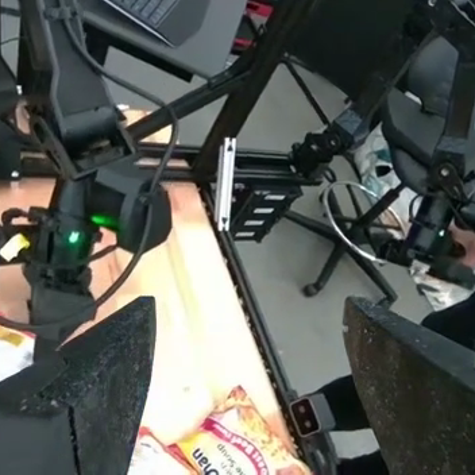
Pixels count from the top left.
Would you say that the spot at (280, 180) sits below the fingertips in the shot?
no
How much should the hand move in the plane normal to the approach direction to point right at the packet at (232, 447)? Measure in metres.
right 0.018 and down 0.339
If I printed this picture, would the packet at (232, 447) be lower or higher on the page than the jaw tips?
lower
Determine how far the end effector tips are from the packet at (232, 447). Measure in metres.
0.445
